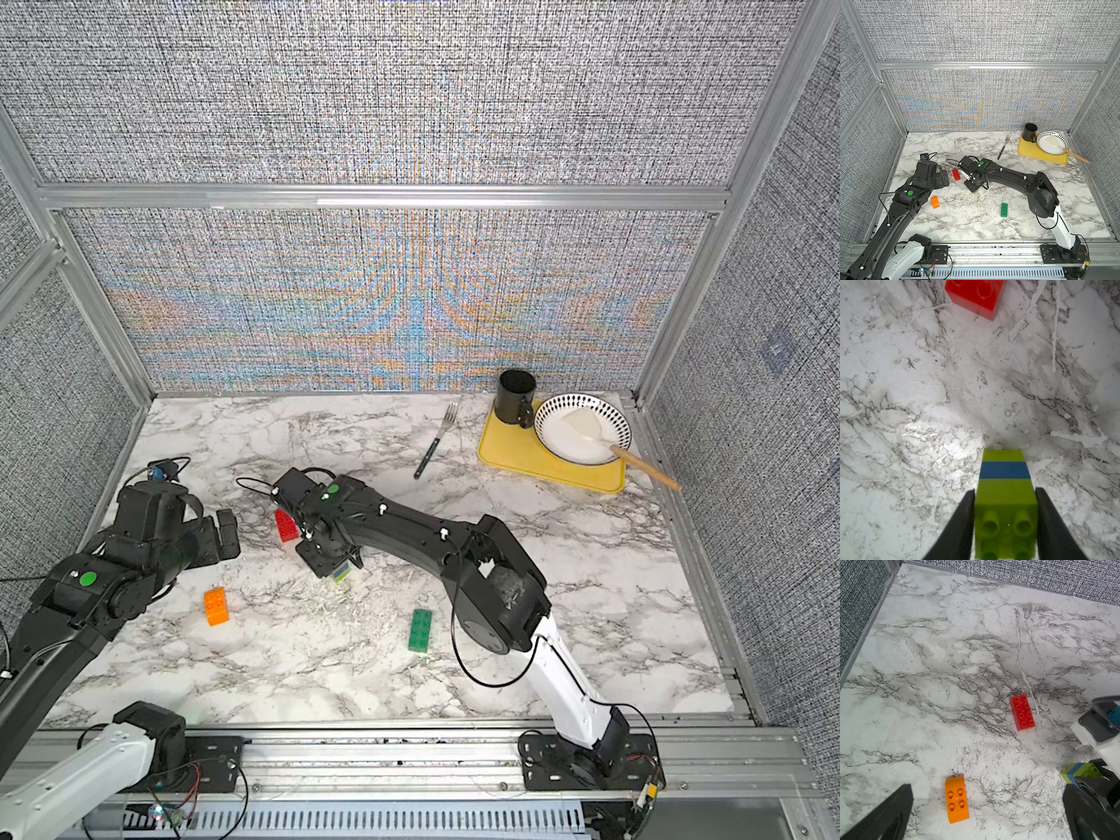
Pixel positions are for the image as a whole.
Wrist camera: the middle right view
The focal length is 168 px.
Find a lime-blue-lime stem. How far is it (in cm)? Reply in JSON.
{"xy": [1005, 470], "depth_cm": 10.6}
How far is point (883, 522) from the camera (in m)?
0.146
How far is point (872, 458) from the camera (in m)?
0.137
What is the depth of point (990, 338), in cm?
12.6
